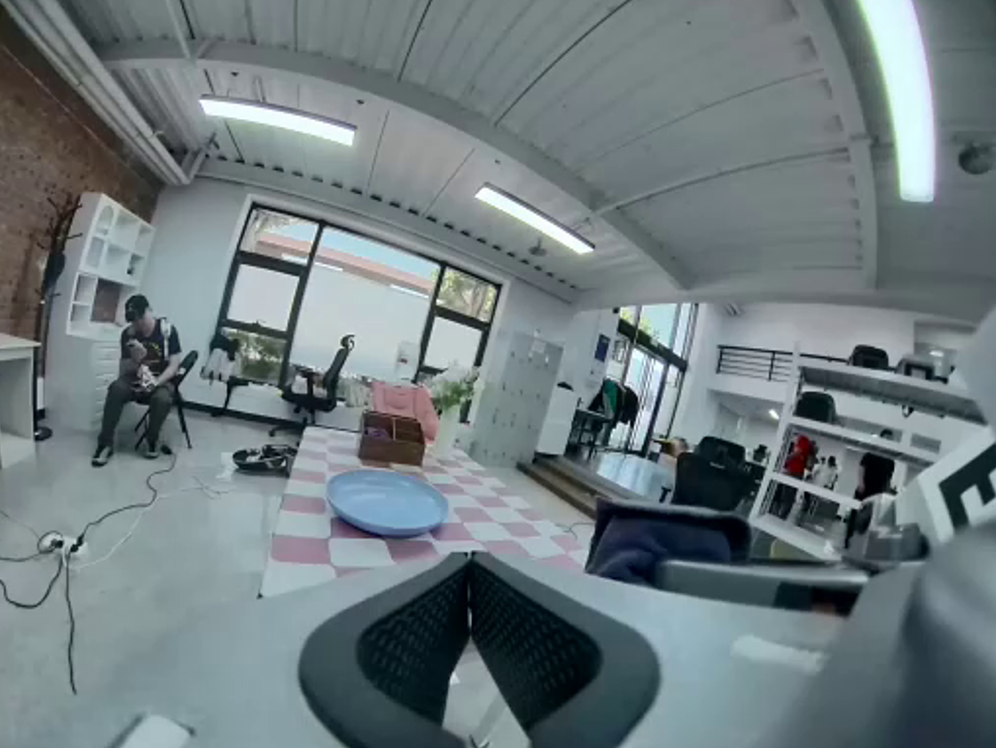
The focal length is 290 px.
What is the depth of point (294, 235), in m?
3.04
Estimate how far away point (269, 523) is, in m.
1.46
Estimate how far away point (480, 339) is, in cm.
432.2
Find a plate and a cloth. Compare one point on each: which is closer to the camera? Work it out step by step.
Plate: at (382, 502), depth ≈ 58.7 cm
Cloth: at (390, 398), depth ≈ 272.7 cm
Comparison: 58.7 < 272.7
Answer: plate
